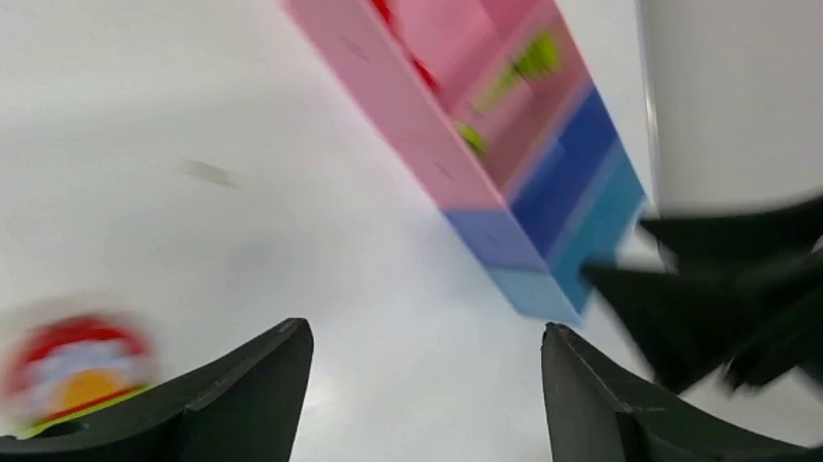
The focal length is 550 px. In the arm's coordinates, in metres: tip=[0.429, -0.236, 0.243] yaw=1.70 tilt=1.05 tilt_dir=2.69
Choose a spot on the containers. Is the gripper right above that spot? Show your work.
Containers: pixel (469, 115)
Going straight down, the gripper lands at: (158, 278)
Error right in the image ≈ 0.235 m
Error up in the image ≈ 0.127 m
Image right, in the arm's axes = (cos(yaw), sin(yaw)) = (cos(1.70), sin(1.70)) = (-0.129, 0.992)
Image up, in the arm's axes = (-sin(yaw), cos(yaw)) = (-0.992, -0.129)
Move = error right × image right + error up × image up = 0.235 × (-0.129, 0.992) + 0.127 × (-0.992, -0.129) = (-0.156, 0.217) m
Target = tip + move = (0.429, -0.236) + (-0.156, 0.217) = (0.273, -0.019) m
Length of the move = √((-0.156)² + 0.217²) = 0.267 m
Lined up (within 0.02 m)? 0.267 ≥ 0.02, so no
